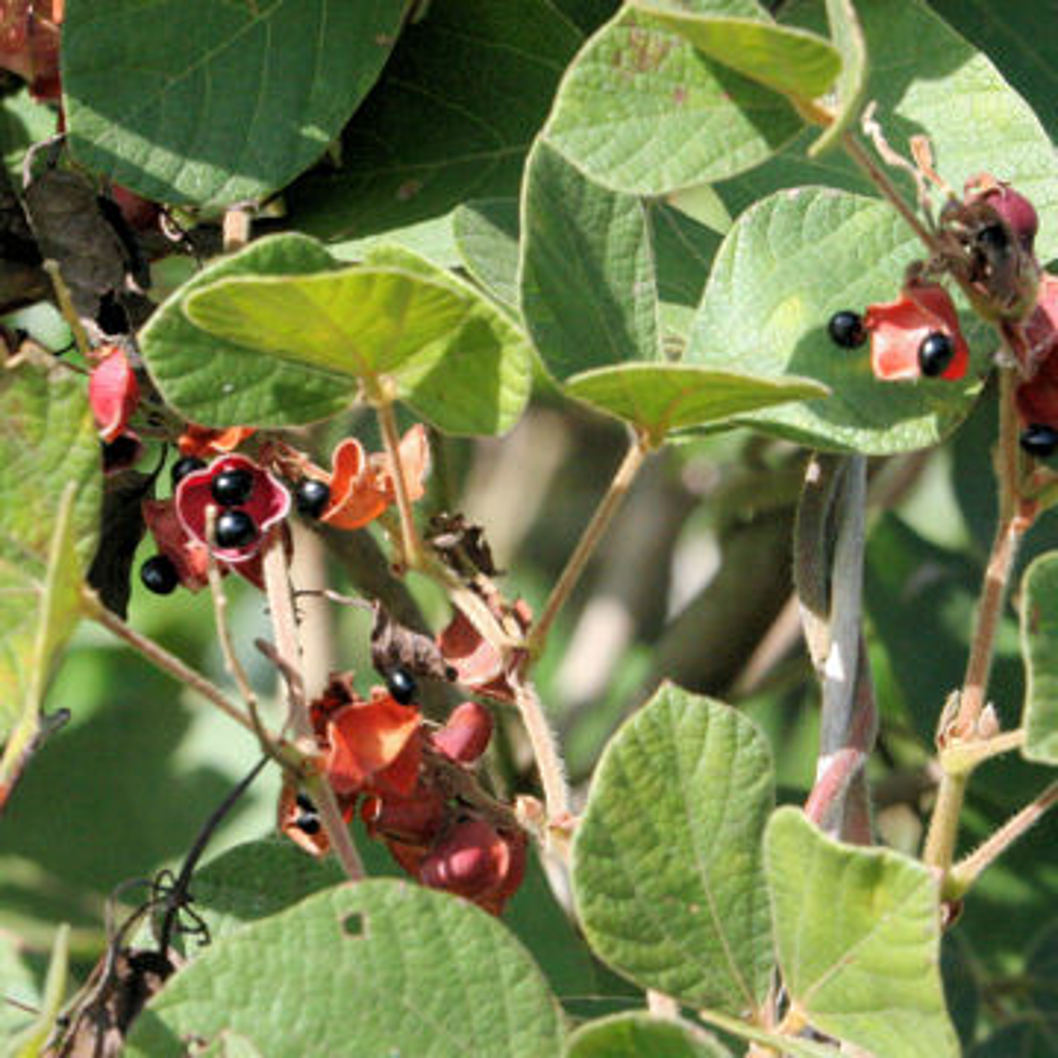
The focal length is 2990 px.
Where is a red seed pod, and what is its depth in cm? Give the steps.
Location: (918, 333)
Endpoints: (868, 307), (968, 362)
Size in pixels = sqrt((968 - 868)^2 + (362 - 307)^2) = 114 px
Actual size: about 1.4 cm
Depth = focal length * actual size / size in pixels = 2990 * 1.4 / 114 = 36.7 cm
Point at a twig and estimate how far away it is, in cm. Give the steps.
Location: (301, 706)
Endpoints: (265, 548), (351, 877)
Size in pixels = sqrt((351 - 265)^2 + (877 - 548)^2) = 340 px
Actual size: about 4.2 cm
Depth = focal length * actual size / size in pixels = 2990 * 4.2 / 340 = 36.9 cm
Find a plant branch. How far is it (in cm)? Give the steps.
Location: (589, 542)
Endpoints: (530, 653), (642, 436)
Size in pixels = sqrt((642 - 530)^2 + (653 - 436)^2) = 244 px
Actual size: about 3.0 cm
Depth = focal length * actual size / size in pixels = 2990 * 3.0 / 244 = 36.8 cm
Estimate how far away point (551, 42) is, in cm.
44.5
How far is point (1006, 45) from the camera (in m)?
0.47
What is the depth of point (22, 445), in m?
0.35
